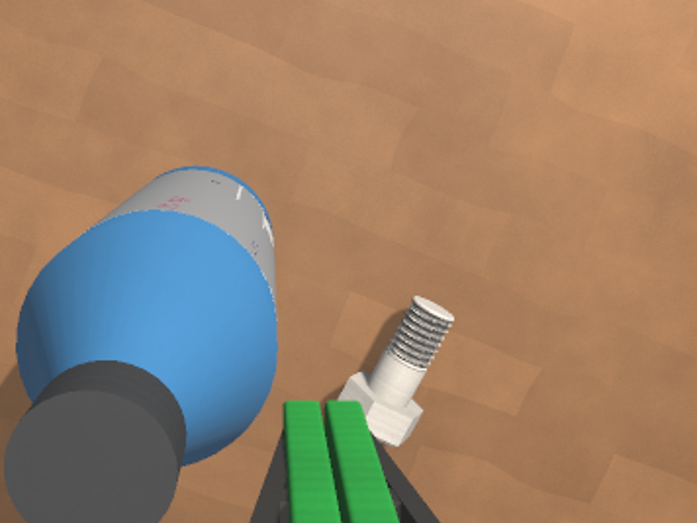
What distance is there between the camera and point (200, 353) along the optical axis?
143mm

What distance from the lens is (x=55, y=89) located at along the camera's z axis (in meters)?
0.265

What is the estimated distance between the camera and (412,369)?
0.945 ft

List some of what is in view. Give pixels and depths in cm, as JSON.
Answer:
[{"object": "bolt", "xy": [400, 373], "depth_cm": 28.8}, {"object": "bottle", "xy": [153, 318], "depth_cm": 14.0}]

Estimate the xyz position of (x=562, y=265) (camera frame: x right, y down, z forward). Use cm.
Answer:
(9.3, 0.0, 31.2)

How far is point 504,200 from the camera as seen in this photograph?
0.301 m

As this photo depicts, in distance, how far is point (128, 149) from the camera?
27.5cm

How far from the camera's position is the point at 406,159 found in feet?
0.955

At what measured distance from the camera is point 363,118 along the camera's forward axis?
0.933 feet

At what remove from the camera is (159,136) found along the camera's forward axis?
276mm
